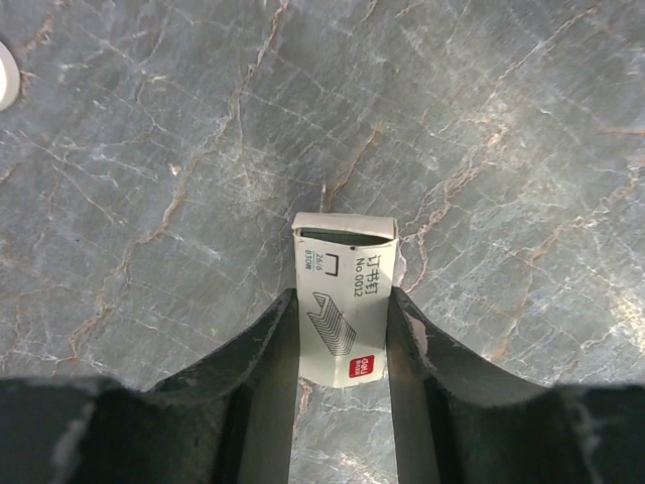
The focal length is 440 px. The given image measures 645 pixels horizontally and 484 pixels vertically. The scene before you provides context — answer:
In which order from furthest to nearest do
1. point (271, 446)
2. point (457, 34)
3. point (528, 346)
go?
1. point (528, 346)
2. point (457, 34)
3. point (271, 446)

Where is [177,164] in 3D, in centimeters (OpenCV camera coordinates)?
(-5.4, -2.9, 16.5)

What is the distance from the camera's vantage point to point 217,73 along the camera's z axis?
154 millimetres

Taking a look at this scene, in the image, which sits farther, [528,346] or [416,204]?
[528,346]

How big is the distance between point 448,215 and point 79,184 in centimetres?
14.2

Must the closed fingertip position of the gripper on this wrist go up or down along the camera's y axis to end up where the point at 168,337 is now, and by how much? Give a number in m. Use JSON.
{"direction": "down", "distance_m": 0.022}

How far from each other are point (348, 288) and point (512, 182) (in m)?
0.08

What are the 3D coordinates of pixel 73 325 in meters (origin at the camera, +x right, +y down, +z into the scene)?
(-0.106, 0.035, 0.190)

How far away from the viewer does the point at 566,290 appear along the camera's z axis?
0.587 ft

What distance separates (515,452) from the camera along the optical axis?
4.2cm

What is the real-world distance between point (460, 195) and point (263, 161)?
0.08 metres

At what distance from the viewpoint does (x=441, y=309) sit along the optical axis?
18.3 centimetres

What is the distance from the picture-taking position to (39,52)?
15.3 cm

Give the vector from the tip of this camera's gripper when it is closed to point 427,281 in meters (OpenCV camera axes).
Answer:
(0.037, -0.002, 0.030)

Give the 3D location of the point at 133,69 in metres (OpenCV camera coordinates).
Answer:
(-0.065, -0.060, 0.154)

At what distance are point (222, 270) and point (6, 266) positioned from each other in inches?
3.40

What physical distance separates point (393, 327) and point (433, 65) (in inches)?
3.67

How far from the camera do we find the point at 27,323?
190mm

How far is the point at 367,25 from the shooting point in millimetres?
147

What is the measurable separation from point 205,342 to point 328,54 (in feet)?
0.42

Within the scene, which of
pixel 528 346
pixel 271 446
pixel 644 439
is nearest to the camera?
pixel 644 439

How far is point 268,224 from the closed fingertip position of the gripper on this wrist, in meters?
0.04

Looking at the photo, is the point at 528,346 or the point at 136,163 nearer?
the point at 136,163

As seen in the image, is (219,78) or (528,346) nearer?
(219,78)

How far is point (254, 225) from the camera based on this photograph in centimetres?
17.3

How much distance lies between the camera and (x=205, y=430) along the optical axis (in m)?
0.05

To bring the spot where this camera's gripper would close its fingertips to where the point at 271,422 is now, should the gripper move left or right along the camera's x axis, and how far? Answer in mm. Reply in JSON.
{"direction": "left", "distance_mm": 17}
